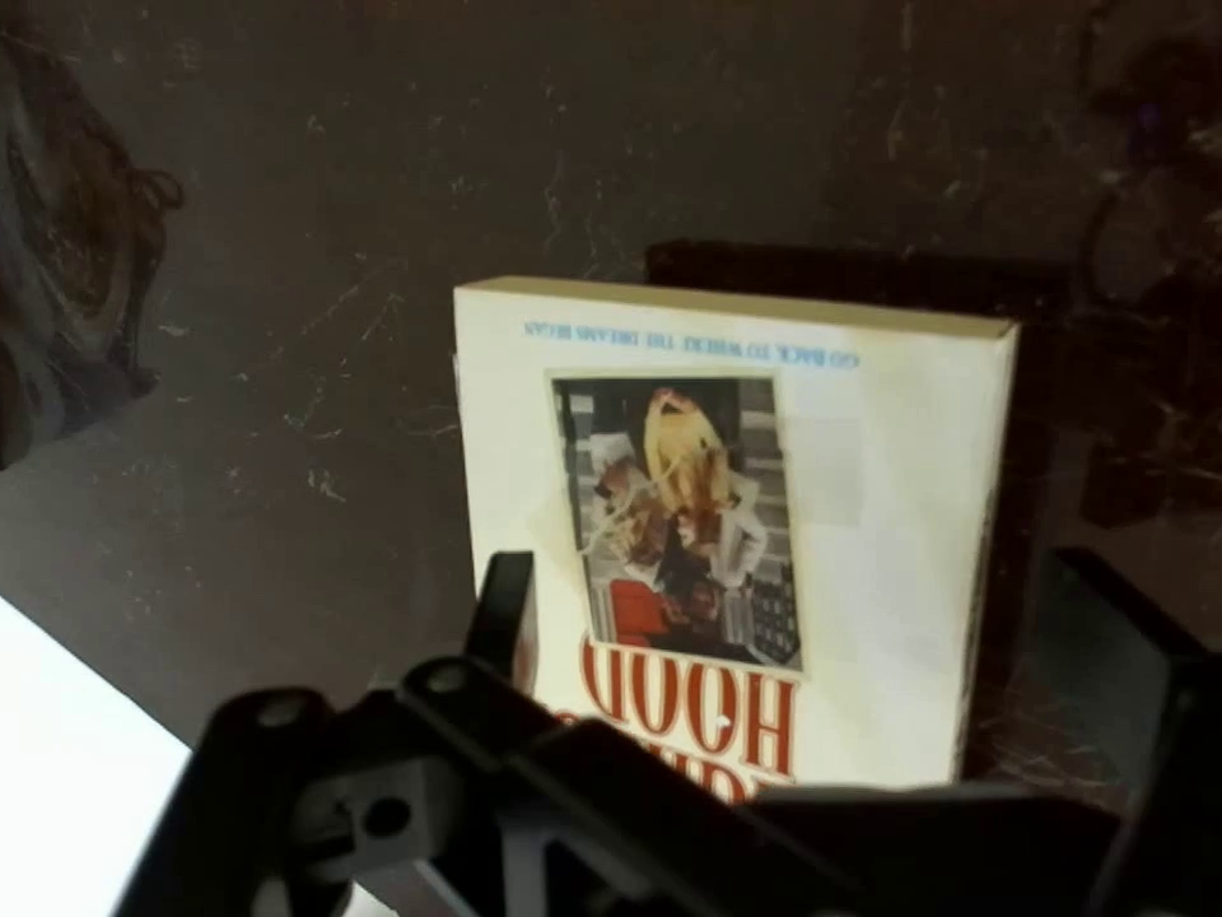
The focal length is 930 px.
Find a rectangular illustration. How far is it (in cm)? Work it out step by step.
Location: (676, 473)
Endpoints: (665, 377), (689, 654)
Span in pixels = sqrt((689 - 665)**2 + (654 - 377)**2) = 278 px
True span ~ 5.7 cm
Depth = focal length * true span / span in pixels = 930 * 5.7 / 278 = 19.1 cm
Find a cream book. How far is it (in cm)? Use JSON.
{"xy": [732, 447], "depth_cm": 17.0}
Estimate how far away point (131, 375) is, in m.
0.35
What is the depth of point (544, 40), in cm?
21.7
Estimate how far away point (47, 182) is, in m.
0.34
